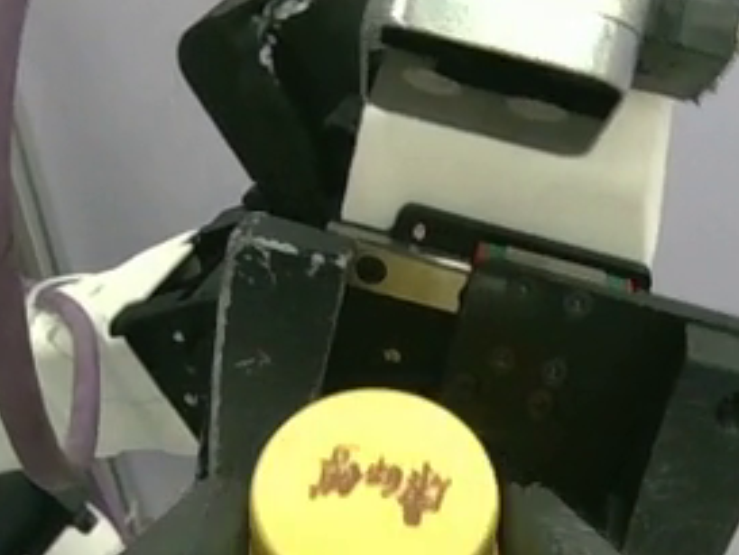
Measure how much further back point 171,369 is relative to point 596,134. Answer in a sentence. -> Subtracting the depth of point 596,134 from that of point 171,369 gives 156 millimetres.
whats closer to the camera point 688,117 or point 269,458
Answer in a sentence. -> The nearer to the camera, of point 688,117 and point 269,458, is point 269,458.
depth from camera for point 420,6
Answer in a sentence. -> Point 420,6 lies at roughly 182 millimetres from the camera.
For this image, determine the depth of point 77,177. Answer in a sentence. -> From the lens, point 77,177 is about 712 millimetres away.
